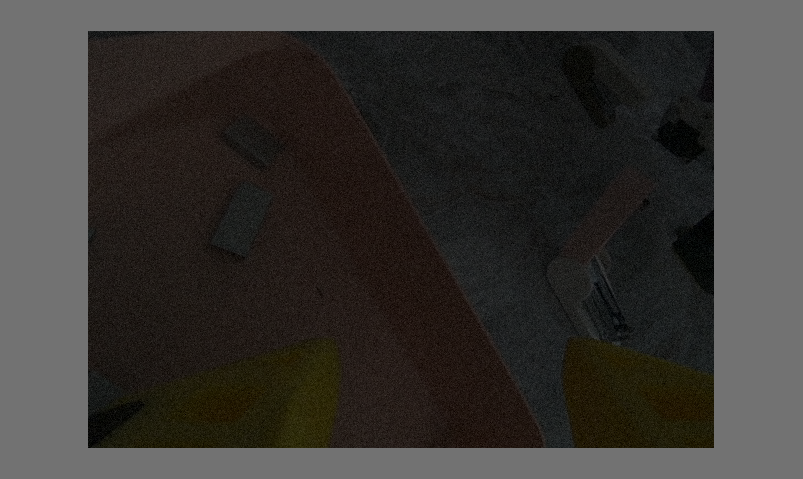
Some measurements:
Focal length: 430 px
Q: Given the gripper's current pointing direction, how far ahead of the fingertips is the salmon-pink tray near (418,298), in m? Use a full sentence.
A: Ignoring sideways offset, the salmon-pink tray near (418,298) is ahead of the fingertips along the tool axis by 0.060 metres.
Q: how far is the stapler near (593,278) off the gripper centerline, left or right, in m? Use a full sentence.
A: For the fingers to line up with the stapler near (593,278), the hand should shift 0.076 metres to the right.
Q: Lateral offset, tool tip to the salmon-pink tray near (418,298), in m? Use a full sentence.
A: The left/right gap between the gripper fingers and the salmon-pink tray near (418,298) measures 0.012 metres to the left.
